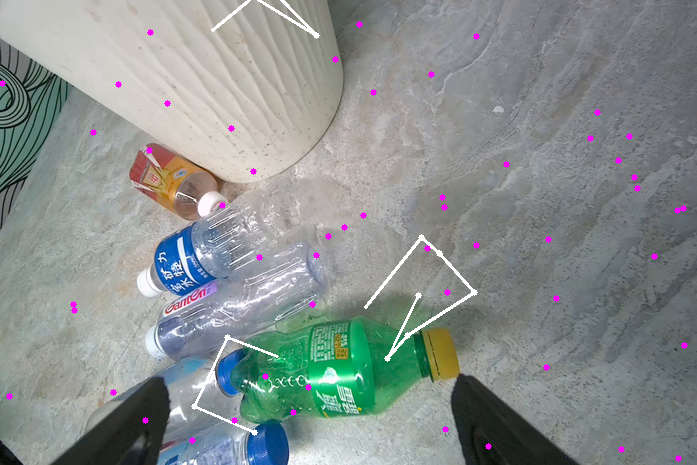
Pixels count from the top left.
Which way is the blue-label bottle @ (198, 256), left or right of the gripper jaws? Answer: left
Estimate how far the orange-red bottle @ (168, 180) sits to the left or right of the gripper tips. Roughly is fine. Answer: left 0.15 m
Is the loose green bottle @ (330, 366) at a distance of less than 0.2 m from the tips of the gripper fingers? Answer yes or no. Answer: yes
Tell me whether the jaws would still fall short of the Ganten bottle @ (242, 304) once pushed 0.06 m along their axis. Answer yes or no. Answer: yes
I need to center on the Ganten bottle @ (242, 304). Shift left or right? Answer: left
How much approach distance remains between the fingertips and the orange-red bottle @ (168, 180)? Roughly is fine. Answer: 0.24 m
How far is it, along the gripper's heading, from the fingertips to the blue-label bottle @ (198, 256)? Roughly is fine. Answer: 0.17 m
